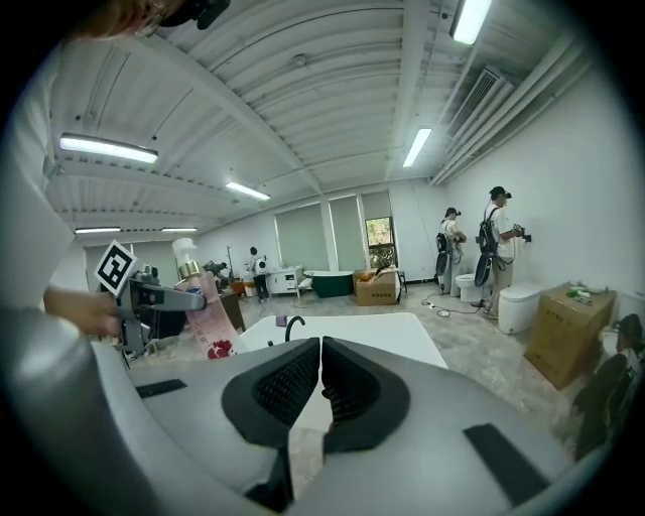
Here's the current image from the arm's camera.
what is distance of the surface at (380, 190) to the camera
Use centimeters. 395 centimeters
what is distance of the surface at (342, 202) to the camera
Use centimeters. 426 centimeters
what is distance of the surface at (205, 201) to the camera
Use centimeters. 328 centimeters
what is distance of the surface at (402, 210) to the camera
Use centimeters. 384 centimeters
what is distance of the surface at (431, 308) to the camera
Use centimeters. 226 centimeters
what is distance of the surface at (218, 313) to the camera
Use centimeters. 23 centimeters
